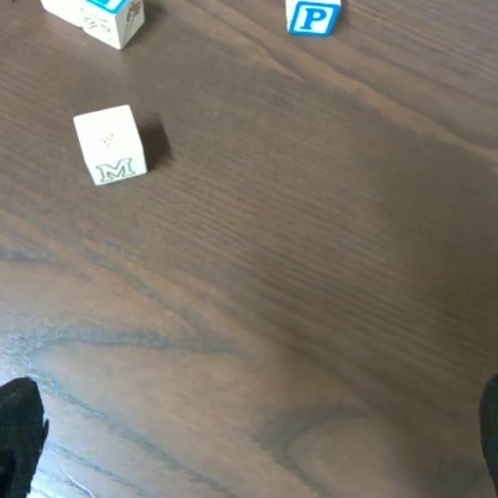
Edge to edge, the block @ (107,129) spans 3 centimeters.
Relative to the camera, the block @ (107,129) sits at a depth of 24 centimeters.
